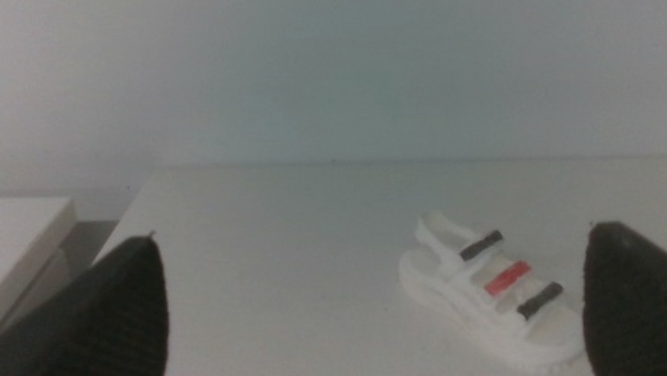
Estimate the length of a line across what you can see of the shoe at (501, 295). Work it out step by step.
True size ≈ 5.9 cm
Endpoints: (469, 340), (526, 263)
Size in the image = √((526 − 469)² + (340 − 263)²) = 96 px
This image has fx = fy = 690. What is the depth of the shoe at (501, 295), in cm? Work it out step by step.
Distance = focal length × true size ÷ size in the image = 690 × 5.9 ÷ 96 = 42.4 cm
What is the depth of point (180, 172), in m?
0.672
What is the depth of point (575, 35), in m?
0.630
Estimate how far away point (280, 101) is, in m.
0.653
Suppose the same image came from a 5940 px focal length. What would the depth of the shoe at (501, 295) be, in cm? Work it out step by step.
Distance = focal length × true size ÷ size in the image = 5940 × 5.9 ÷ 96 = 365.1 cm
